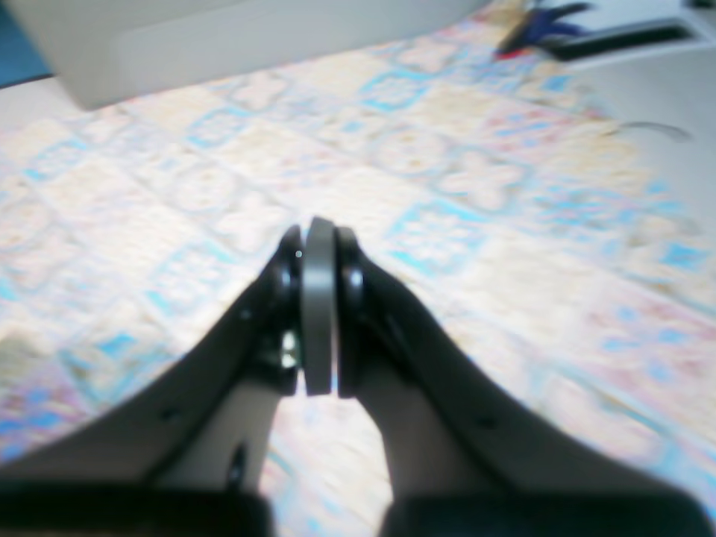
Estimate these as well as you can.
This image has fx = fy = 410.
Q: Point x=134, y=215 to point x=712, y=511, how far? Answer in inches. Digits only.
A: 20.7
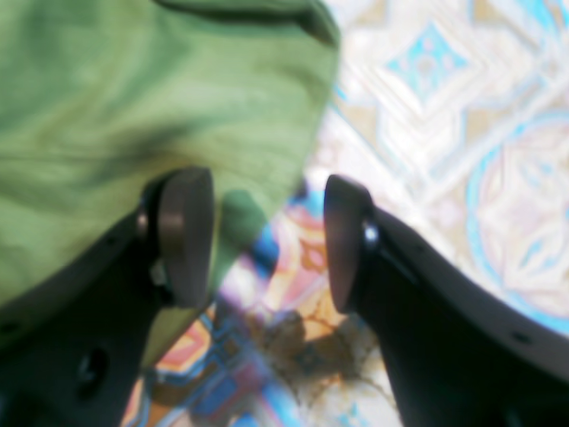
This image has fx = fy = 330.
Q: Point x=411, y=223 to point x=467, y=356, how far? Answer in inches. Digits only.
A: 3.2
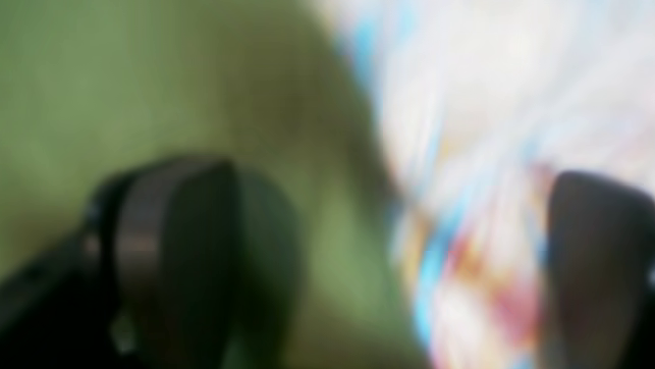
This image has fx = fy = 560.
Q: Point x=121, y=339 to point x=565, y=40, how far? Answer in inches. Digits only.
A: 4.3
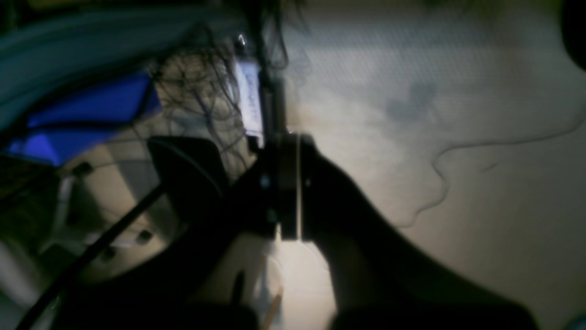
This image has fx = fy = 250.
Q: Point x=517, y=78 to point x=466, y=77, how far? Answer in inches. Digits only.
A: 1.3
